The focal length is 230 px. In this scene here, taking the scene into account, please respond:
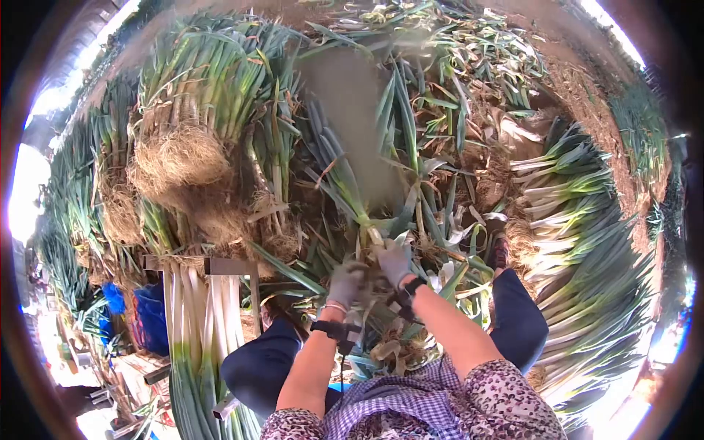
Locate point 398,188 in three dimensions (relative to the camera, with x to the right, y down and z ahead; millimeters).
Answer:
(129, -110, 712)

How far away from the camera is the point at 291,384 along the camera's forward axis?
0.931 ft

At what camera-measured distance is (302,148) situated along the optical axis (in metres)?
0.802

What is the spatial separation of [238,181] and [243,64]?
47.7cm

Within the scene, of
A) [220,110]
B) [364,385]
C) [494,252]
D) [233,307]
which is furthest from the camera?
[494,252]

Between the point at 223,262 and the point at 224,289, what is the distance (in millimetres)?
88

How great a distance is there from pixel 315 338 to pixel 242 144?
66.0 cm

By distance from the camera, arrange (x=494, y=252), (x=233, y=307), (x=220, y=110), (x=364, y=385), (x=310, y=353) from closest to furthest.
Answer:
(x=310, y=353), (x=364, y=385), (x=233, y=307), (x=220, y=110), (x=494, y=252)

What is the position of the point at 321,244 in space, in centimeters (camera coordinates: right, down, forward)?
(-11.7, 7.2, 71.6)

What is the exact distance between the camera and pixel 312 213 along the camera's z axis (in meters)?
0.772

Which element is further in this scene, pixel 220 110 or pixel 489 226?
pixel 489 226

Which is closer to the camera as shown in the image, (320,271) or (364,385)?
(364,385)

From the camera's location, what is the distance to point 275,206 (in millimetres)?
658

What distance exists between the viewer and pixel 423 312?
1.277 feet

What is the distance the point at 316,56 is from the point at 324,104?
0.354m

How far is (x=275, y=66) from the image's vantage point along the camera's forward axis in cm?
75.2

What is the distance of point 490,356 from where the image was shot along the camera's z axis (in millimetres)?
260

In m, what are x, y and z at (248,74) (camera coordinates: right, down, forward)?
(-0.411, -0.557, 0.643)

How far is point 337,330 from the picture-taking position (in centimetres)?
39.0

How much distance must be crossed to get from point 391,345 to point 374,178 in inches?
19.31

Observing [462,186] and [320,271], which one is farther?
[462,186]

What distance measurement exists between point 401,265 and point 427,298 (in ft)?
0.316

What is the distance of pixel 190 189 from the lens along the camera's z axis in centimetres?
50.1
